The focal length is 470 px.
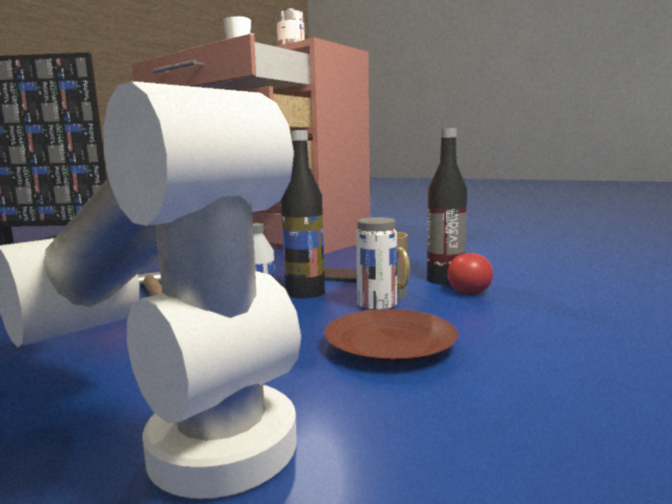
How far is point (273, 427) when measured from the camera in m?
0.397

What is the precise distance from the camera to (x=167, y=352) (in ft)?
1.143

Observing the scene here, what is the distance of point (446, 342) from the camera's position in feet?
1.997

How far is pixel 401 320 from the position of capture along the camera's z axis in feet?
2.323

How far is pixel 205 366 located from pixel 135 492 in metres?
0.129

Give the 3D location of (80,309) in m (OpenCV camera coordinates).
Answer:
(-0.251, 0.056, 0.464)

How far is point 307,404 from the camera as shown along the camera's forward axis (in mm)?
500

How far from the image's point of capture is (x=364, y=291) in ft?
2.571

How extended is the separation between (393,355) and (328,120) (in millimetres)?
768

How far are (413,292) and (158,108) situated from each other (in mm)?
662

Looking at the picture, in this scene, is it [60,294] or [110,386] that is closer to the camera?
[60,294]

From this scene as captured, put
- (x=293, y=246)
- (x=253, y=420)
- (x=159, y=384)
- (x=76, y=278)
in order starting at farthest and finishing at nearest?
(x=293, y=246)
(x=76, y=278)
(x=253, y=420)
(x=159, y=384)

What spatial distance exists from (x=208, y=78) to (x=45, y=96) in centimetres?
36.3

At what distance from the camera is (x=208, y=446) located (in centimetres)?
37.4

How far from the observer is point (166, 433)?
39.4 cm

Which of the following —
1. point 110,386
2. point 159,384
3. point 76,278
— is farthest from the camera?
point 110,386

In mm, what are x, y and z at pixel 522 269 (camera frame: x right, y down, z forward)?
(410, 38, 1037)

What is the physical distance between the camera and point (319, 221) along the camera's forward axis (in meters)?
0.856

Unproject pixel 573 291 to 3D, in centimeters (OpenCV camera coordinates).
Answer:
(43.8, 7.2, 86.9)

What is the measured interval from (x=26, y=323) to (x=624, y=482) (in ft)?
1.727

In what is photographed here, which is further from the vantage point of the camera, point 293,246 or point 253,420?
point 293,246

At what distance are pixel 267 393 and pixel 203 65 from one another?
909 mm
